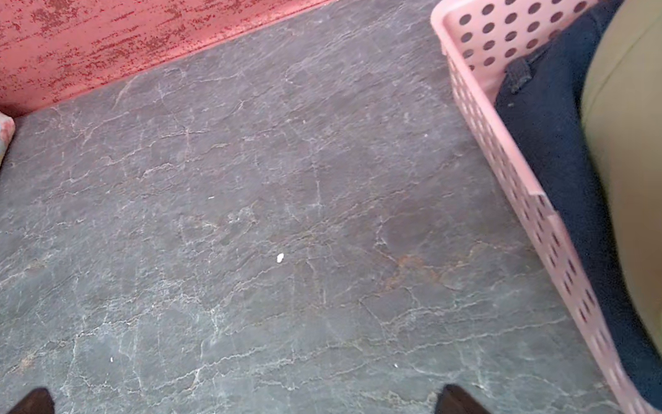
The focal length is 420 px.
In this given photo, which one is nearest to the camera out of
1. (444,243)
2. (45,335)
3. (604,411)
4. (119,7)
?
(604,411)

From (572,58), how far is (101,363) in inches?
15.74

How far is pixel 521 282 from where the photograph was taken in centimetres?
29.7

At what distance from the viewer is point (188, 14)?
0.489 metres

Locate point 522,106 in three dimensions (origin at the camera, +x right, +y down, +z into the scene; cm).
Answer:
(10.4, -5.4, 26.3)

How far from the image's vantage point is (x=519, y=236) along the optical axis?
1.015ft

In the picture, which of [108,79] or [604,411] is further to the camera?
[108,79]

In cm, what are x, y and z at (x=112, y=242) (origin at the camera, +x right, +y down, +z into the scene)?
(-22.8, 3.5, 40.0)

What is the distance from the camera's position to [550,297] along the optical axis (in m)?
0.290

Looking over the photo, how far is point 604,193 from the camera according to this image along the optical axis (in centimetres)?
21.7

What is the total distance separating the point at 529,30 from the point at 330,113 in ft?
0.527

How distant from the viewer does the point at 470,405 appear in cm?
9.6

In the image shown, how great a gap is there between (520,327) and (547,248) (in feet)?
0.157

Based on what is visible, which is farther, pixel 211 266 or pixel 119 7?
pixel 119 7

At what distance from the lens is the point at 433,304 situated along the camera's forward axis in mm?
303

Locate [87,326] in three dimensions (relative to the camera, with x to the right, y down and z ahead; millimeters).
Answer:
(-231, 107, 361)

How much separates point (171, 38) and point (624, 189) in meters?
0.501

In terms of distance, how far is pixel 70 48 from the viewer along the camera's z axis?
19.95 inches

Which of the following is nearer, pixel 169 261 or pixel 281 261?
pixel 281 261

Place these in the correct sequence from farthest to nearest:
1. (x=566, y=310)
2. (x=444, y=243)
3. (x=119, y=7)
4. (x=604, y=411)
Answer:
1. (x=119, y=7)
2. (x=444, y=243)
3. (x=566, y=310)
4. (x=604, y=411)

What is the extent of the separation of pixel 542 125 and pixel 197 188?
288 millimetres

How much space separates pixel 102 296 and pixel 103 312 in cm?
1.6

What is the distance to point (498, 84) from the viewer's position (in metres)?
0.363
